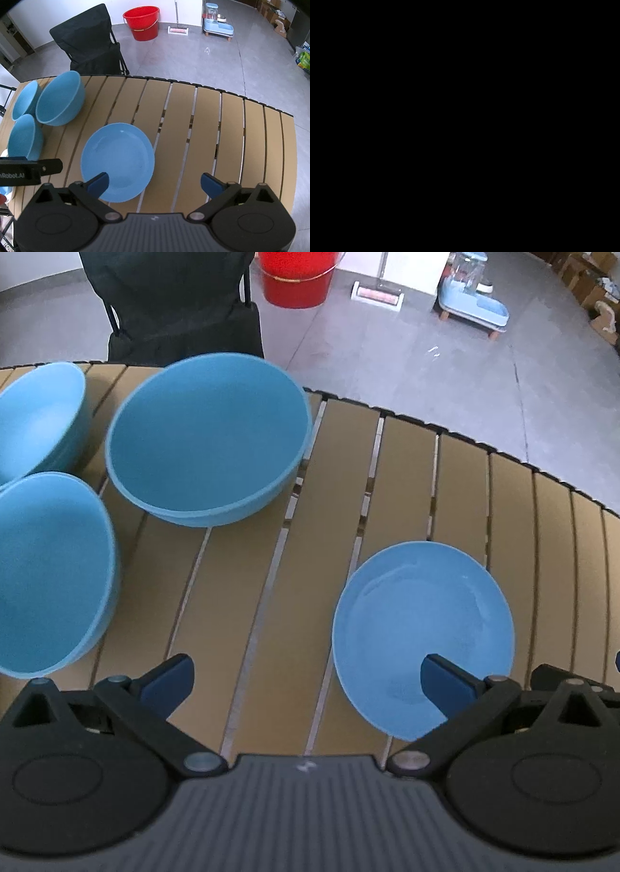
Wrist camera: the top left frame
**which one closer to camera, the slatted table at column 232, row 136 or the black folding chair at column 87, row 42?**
Looks like the slatted table.

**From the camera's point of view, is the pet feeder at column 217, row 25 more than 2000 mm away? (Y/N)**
N

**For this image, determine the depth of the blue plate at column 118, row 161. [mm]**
Close to 257 mm.

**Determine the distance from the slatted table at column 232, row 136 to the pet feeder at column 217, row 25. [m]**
They're about 1.290 m apart.

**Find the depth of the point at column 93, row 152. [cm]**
It's 25.9 cm away.

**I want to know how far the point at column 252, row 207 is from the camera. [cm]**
Maybe 5.2 cm.

